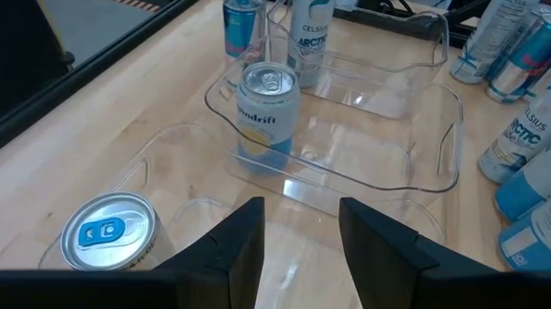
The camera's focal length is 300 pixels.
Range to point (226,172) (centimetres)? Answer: About 37.5 centimetres.
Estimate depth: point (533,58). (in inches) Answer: Looks like 17.9 inches.
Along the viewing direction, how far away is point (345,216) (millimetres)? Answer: I'd say 103 millimetres.
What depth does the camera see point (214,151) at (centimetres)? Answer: Close to 39.4 centimetres.
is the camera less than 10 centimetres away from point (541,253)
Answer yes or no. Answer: No
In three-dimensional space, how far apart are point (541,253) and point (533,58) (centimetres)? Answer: approx 33.0 centimetres
